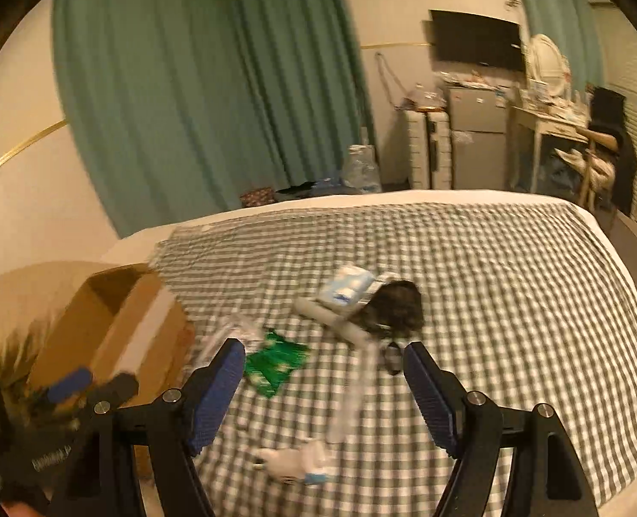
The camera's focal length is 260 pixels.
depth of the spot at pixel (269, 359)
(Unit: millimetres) 311 millimetres
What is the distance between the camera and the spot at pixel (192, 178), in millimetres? 1273 millimetres
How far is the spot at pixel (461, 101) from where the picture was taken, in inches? 48.5 inches
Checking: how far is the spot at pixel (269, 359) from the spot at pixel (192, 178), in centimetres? 128.0 centimetres
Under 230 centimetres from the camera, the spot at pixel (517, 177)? yes
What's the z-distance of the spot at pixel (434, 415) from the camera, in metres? 0.073 metres
